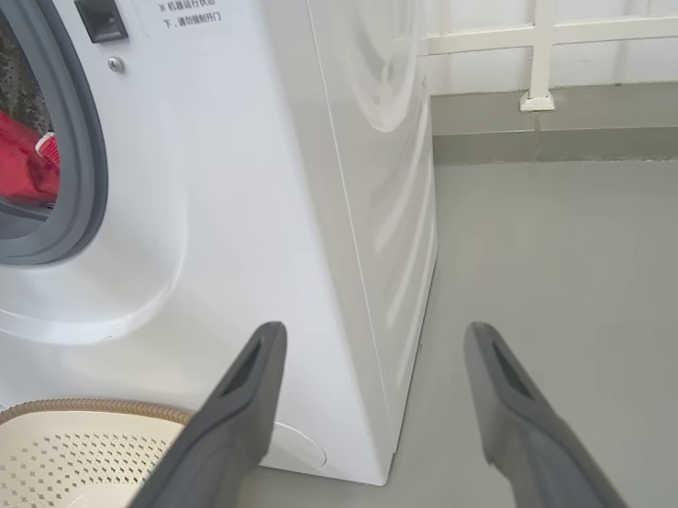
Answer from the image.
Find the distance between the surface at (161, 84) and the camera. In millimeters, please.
Estimated at 228 mm.
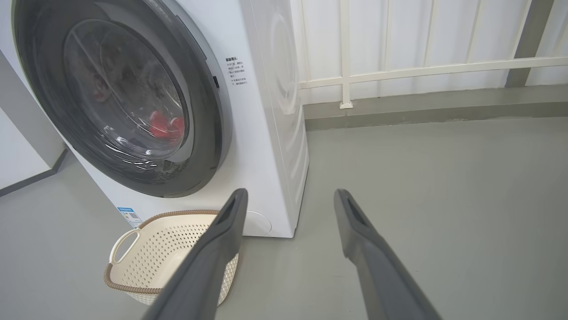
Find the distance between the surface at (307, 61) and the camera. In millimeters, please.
Estimated at 1090 mm.
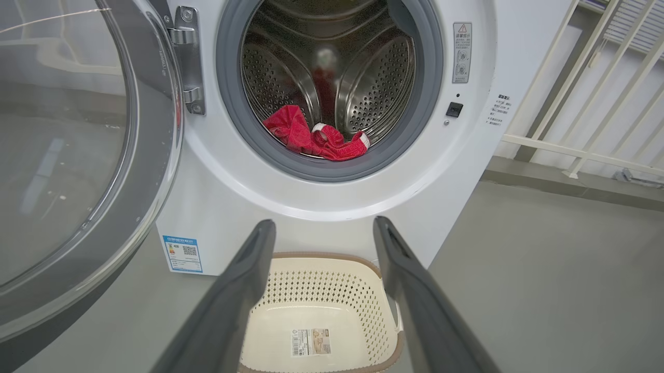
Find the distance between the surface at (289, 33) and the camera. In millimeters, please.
Estimated at 591 mm.
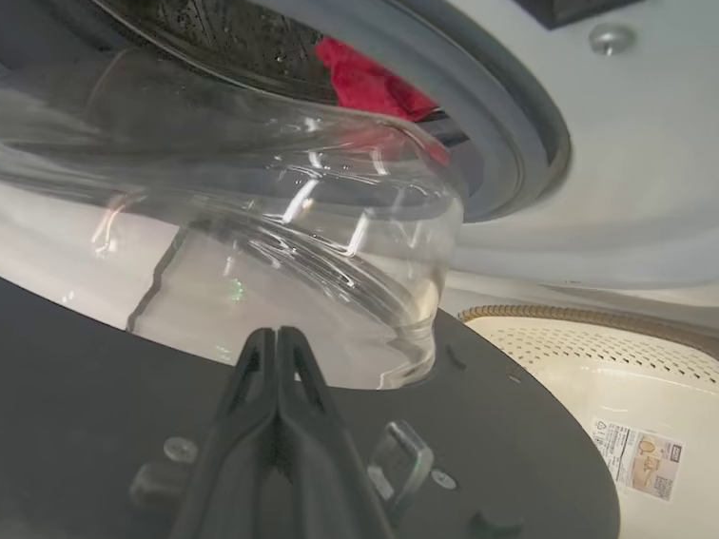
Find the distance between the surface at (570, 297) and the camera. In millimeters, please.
Estimated at 457 mm.
